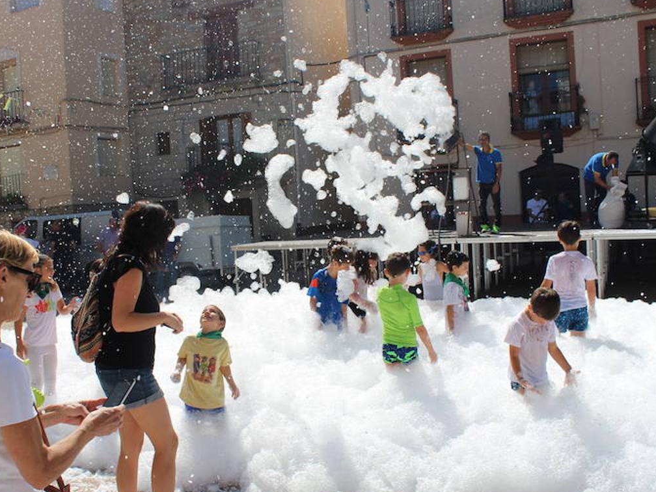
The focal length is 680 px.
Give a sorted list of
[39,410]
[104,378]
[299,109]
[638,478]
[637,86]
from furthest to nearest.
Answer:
[299,109]
[637,86]
[638,478]
[104,378]
[39,410]

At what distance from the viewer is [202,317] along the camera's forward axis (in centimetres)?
457

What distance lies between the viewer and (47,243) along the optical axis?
15.1 metres

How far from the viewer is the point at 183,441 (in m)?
4.52

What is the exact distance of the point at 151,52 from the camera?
2226 cm

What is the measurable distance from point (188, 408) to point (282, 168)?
1519 centimetres

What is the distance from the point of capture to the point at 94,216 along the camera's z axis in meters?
15.5

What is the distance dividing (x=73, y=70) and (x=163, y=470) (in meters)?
20.5

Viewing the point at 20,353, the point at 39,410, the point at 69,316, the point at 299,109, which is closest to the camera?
the point at 39,410

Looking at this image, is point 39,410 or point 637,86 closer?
point 39,410

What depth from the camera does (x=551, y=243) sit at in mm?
12788

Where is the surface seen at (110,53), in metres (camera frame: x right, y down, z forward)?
(-7.18, -6.35, 22.20)

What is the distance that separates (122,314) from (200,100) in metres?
19.0

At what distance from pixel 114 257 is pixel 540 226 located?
41.0 ft

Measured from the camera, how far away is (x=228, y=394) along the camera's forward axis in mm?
5333

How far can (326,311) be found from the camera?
7.14m

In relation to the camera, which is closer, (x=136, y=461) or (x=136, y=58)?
(x=136, y=461)

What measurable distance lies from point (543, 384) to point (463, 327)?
2713 mm

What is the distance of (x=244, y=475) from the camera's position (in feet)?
13.7

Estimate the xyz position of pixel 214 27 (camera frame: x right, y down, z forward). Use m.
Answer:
(-3.56, -6.85, 21.25)

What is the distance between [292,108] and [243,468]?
16.7 metres

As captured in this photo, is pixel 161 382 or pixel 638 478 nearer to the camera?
pixel 638 478

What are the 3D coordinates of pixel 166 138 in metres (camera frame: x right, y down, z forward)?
(-5.23, -3.50, 21.92)
